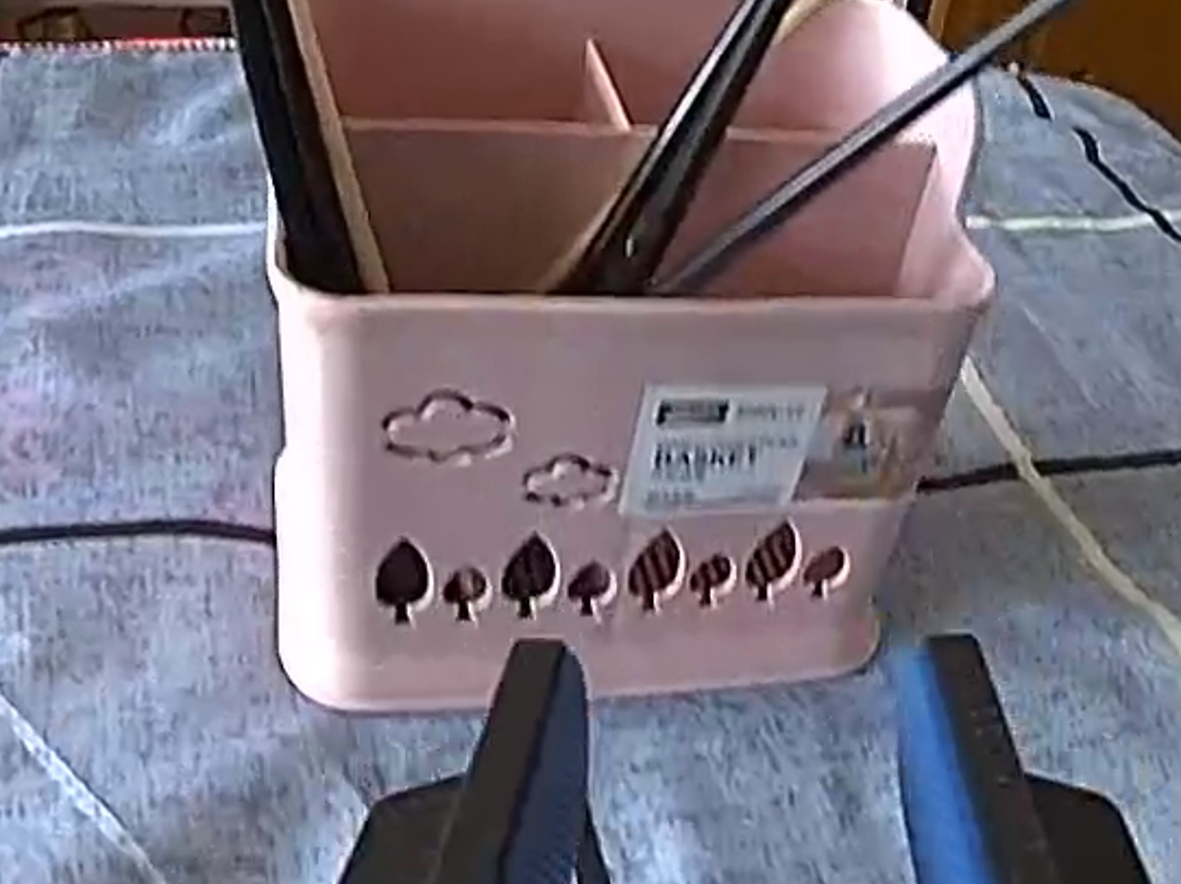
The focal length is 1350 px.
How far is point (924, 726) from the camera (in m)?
0.10
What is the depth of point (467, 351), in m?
0.24
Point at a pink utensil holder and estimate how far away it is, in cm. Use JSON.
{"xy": [674, 490], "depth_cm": 27.8}
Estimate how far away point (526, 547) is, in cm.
28.5
